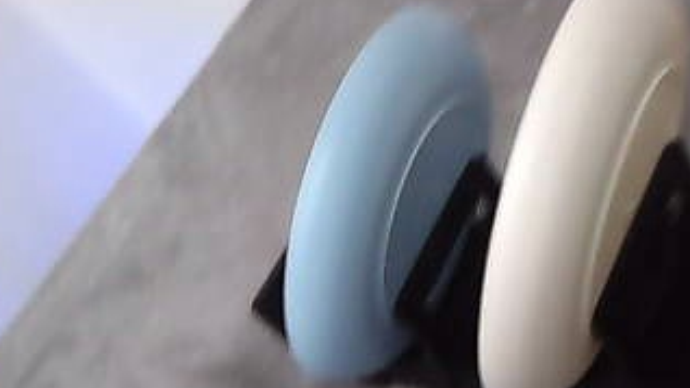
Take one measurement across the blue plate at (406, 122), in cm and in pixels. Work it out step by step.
Real span ≈ 18.3 cm
Edges: (308, 374), (451, 18)
Span in the image = sqrt((451 - 308)^2 + (374 - 18)^2) = 384 px
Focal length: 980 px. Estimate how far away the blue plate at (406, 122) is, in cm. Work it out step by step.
Distance = focal length * real span / span in the image = 980 * 18.3 / 384 = 46.7 cm
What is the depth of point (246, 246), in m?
0.760
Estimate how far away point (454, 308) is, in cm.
53.2
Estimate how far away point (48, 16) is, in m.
1.436
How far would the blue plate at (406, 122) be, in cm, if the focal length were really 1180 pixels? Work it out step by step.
Distance = focal length * real span / span in the image = 1180 * 18.3 / 384 = 56.2 cm
